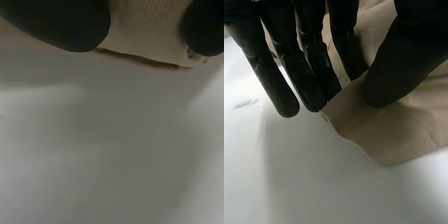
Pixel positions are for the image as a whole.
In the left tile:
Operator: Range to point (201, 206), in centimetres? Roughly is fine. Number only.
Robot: 17
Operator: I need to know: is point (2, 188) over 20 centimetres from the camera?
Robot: No
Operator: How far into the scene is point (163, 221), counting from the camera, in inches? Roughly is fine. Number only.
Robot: 6
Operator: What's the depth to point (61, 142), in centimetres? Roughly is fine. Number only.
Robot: 17
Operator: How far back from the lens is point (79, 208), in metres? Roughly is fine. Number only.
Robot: 0.15
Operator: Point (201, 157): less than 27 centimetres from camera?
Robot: Yes
